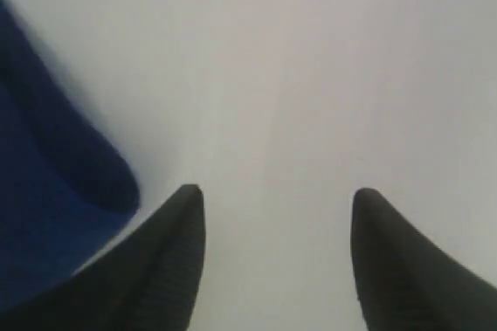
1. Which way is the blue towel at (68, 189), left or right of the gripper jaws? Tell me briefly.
Hmm, left.
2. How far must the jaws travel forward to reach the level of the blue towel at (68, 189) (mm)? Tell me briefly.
Around 37 mm to go.
